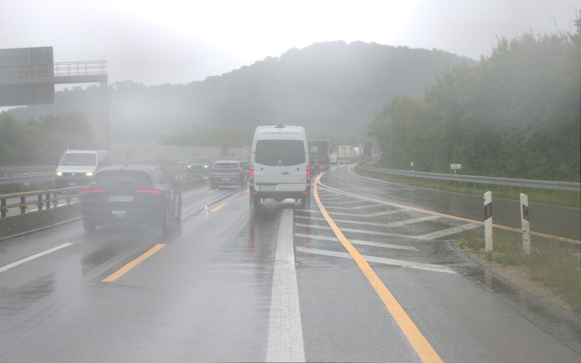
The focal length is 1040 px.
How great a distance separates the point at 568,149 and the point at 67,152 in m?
30.2

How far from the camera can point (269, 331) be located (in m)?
9.26

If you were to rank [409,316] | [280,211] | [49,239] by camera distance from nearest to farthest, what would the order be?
[409,316]
[49,239]
[280,211]

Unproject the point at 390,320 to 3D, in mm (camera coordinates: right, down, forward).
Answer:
(982, 1367, 9993)

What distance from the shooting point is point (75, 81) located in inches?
2998

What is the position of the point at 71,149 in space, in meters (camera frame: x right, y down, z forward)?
(-5.16, -0.66, 24.68)

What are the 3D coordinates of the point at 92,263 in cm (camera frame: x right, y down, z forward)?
(-393, 169, 2073)

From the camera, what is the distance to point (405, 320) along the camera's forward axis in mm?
10000

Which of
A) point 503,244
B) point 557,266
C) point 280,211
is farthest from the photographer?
point 280,211

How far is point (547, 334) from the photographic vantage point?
369 inches

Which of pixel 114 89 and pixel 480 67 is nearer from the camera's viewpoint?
pixel 480 67

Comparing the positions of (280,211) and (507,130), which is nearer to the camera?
(280,211)

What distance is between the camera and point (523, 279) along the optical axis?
44.8ft

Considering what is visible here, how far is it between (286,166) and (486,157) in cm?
3255

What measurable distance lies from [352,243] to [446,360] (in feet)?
37.2

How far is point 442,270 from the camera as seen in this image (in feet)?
47.7

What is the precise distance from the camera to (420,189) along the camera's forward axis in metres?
65.2

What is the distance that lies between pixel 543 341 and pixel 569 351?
45 cm

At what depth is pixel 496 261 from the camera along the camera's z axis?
1608 cm

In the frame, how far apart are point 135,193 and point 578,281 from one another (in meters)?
10.7

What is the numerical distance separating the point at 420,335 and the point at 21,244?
12.6 meters

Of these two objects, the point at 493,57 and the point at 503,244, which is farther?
the point at 493,57

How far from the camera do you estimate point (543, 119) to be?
168ft
